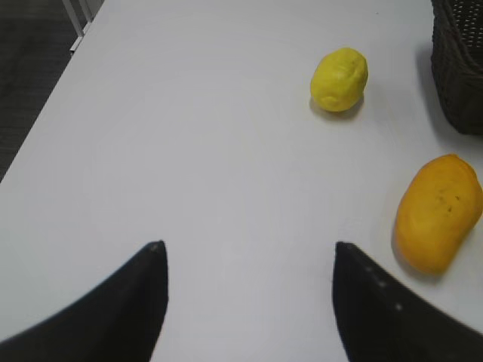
Query: How much lateral travel brings the tool tip in line with the point near (x=438, y=212)? Report lengths in inches.
Result: 6.7 to the right
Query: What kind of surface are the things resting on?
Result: A plain white tabletop
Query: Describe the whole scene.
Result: A mostly empty white table holds a yellow, lemon-like fruit near the top and a larger orange-yellow, mango-like fruit at the right. Part of a dark woven basket shows in the top right corner. Two dark gripper fingers reach in from the bottom edge.
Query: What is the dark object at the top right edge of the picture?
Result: A dark woven basket
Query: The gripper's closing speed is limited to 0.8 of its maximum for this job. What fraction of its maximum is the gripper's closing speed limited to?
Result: 0.8 of its maximum
Query: How much should the hand move up or down, in its own frame, to line up with the wicker basket near (x=459, y=63)? Report lengths in inches.
Result: 1.6 up
Query: What's the sideways correction so the jaws line up with the wicker basket near (x=459, y=63)? Report lengths in inches.
Result: 8.6 to the right
